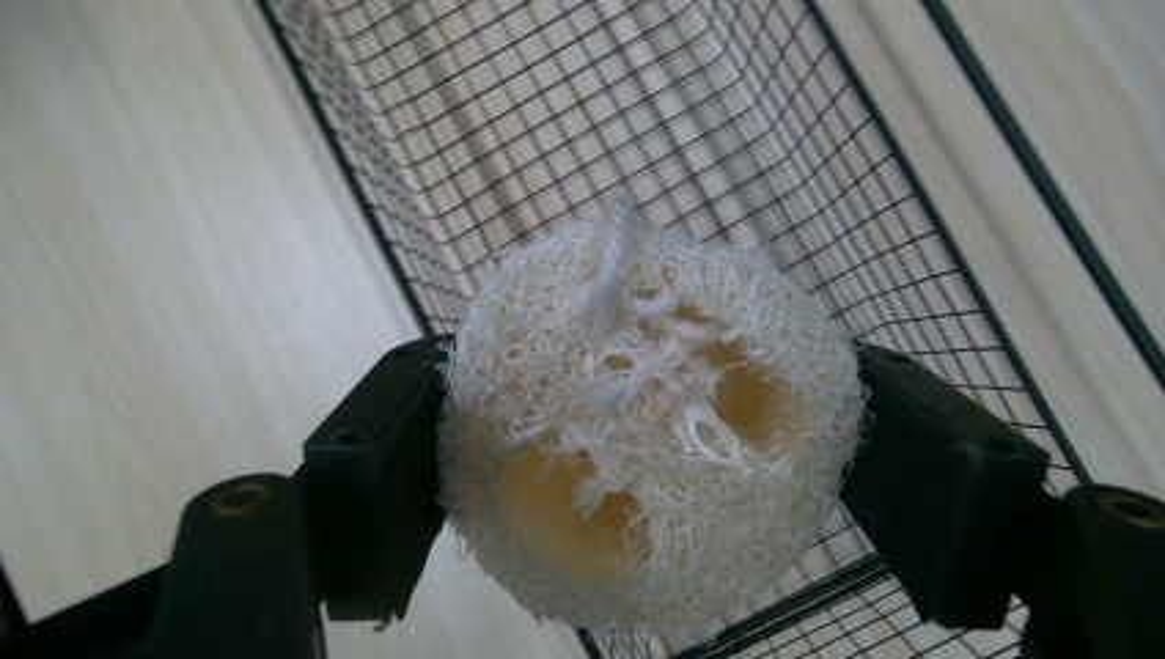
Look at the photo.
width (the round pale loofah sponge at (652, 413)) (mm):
51
